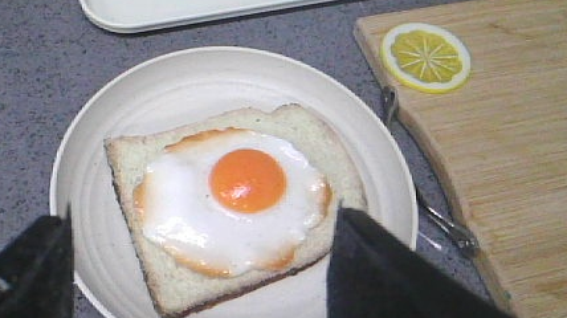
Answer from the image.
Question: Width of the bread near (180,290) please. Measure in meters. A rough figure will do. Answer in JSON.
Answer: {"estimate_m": 0.13}

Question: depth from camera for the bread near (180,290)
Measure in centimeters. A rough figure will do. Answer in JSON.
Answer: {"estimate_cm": 32}

